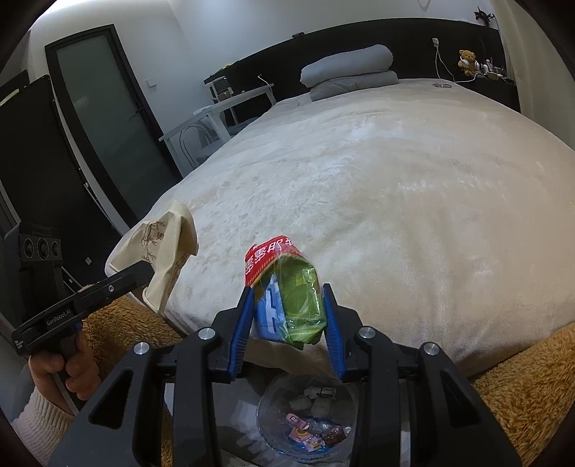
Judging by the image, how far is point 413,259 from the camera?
0.682ft

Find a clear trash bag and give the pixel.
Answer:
[306, 416]

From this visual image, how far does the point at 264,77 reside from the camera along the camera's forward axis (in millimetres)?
1662

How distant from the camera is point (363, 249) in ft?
0.802

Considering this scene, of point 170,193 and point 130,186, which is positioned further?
point 130,186

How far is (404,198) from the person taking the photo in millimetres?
275

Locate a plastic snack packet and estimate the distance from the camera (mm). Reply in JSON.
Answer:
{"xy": [287, 291], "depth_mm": 106}

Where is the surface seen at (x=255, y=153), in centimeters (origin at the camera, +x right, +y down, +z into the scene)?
(-8.8, -25.6, 62.8)

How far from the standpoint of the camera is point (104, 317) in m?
0.245

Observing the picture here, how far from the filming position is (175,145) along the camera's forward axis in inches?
56.48

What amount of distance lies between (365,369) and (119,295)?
0.575 feet

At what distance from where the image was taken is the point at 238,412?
532mm

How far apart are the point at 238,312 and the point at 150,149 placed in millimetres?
1807

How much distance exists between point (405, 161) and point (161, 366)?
41.9 cm

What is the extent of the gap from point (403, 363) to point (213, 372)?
0.066 m

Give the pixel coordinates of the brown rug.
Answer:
(521, 388)

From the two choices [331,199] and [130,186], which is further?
[130,186]

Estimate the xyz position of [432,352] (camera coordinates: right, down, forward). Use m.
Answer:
(0.055, 0.042, 0.060)

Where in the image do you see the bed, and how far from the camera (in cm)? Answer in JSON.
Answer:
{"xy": [413, 201], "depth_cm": 26.5}

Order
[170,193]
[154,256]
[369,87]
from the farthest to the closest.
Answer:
[369,87] > [170,193] > [154,256]

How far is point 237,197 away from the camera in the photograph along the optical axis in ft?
1.507
